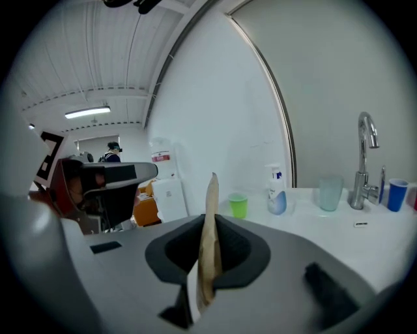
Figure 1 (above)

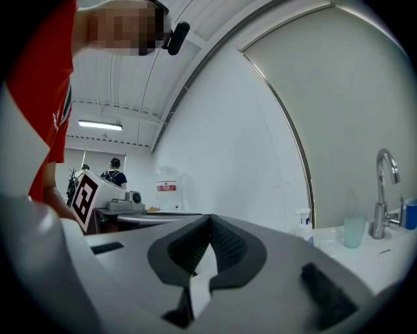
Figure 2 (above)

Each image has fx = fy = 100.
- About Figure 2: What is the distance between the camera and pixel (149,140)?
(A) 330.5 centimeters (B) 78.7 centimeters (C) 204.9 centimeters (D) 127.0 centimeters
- (A) 330.5 centimeters
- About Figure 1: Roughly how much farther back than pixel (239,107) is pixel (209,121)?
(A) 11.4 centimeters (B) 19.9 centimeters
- (B) 19.9 centimeters
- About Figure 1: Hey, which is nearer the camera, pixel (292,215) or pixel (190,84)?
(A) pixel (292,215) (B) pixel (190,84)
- (A) pixel (292,215)
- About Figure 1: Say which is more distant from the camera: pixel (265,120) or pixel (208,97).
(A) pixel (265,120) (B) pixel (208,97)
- (B) pixel (208,97)
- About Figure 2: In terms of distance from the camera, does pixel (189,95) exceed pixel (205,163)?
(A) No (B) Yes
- (B) Yes
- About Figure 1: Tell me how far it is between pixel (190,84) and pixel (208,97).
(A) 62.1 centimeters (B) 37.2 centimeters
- (B) 37.2 centimeters
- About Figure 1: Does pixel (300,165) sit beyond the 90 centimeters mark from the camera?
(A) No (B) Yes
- (A) No
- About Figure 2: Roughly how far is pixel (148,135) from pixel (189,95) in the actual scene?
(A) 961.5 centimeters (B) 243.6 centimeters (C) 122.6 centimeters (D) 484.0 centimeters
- (B) 243.6 centimeters
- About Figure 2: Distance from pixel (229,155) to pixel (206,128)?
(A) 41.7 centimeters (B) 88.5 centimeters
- (A) 41.7 centimeters
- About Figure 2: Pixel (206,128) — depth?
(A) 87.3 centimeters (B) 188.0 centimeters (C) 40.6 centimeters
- (A) 87.3 centimeters
